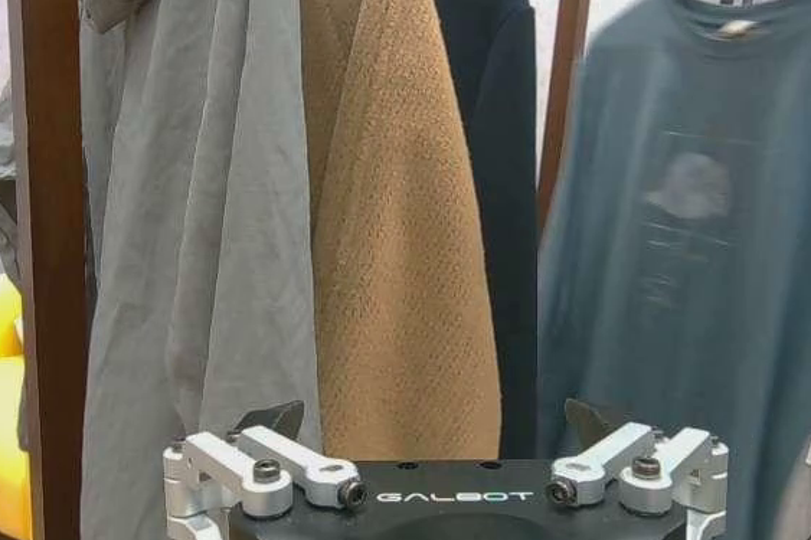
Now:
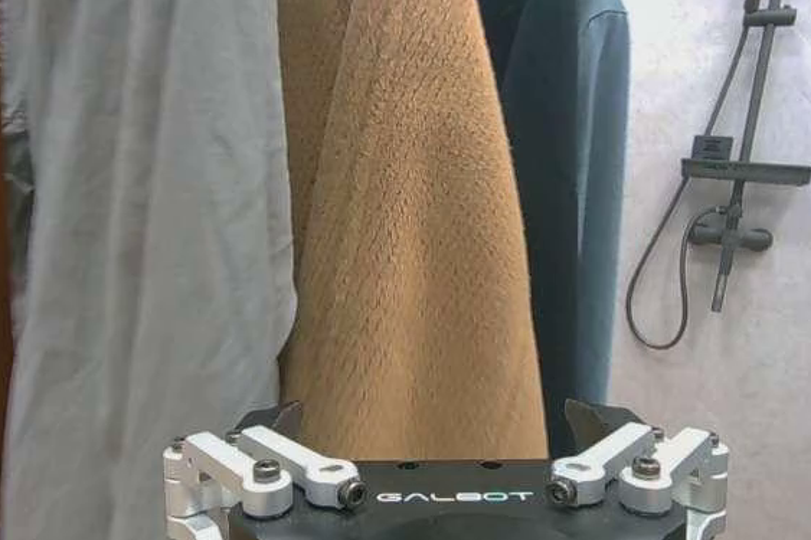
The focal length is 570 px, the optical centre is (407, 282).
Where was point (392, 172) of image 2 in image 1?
[380, 171]
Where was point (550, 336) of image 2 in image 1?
[510, 301]
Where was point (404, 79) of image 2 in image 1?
[389, 104]
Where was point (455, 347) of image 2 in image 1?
[428, 300]
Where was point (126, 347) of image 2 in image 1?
[194, 293]
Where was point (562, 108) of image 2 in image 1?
[519, 119]
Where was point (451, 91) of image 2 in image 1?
[424, 112]
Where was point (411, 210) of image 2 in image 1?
[394, 199]
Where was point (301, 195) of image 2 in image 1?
[314, 187]
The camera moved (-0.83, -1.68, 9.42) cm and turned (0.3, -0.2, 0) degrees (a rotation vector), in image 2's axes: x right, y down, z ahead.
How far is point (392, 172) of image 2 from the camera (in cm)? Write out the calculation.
Same point in image 1: (380, 171)
Lens distortion: small
Without the rotation = (380, 171) rotated by (-0.3, 0.2, 0) degrees = (382, 174)
Parallax in x = 382 - 392 = -10 px
Pixels from centre = 382 - 407 = -25 px
Depth = (focal length * move right - pixels from centre * move ahead) / parallax = (570 * (-0.83) - (-25) * 9.42) / (-10) = (-473.1 - (-235.5)) / (-10) = -237.6 / (-10) = 23.8 cm
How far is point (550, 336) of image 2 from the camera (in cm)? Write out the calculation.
Same point in image 1: (510, 301)
Lens distortion: small
Without the rotation = (510, 301) rotated by (-0.3, 0.2, 0) degrees = (512, 304)
Parallax in x = 512 - 550 = -38 px
Pixels from centre = 512 - 407 = 105 px
Depth = (focal length * move right - pixels from centre * move ahead) / parallax = (570 * (-0.83) - 105 * 9.42) / (-38) = (-473.1 - 989.1) / (-38) = -1462.2 / (-38) = 38.5 cm
